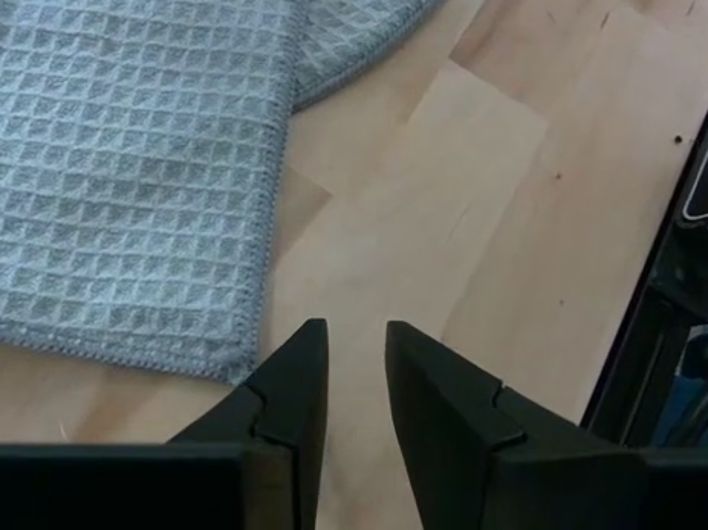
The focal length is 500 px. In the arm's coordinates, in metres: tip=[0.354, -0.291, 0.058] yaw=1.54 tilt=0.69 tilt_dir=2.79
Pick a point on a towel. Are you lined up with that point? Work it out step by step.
Towel: at (46, 179)
Spot straight below the gripper: (307, 364)
Offset right in the image ≈ -0.080 m
Offset up in the image ≈ 0.052 m
Image right, in the arm's axes = (cos(yaw), sin(yaw)) = (cos(1.54), sin(1.54)) = (0.031, 1.000)
Image up, in the arm's axes = (-sin(yaw), cos(yaw)) = (-1.000, 0.031)
Move = offset right · image right + offset up · image up = -0.080 · (0.031, 1.000) + 0.052 · (-1.000, 0.031) = (-0.054, -0.078) m
New position = tip + move = (0.354, -0.291) + (-0.054, -0.078) = (0.300, -0.369) m
Length of the move = √((-0.054)² + (-0.078)²) = 0.095 m
Lined up (within 0.02 m)? 0.095 ≥ 0.02, so no
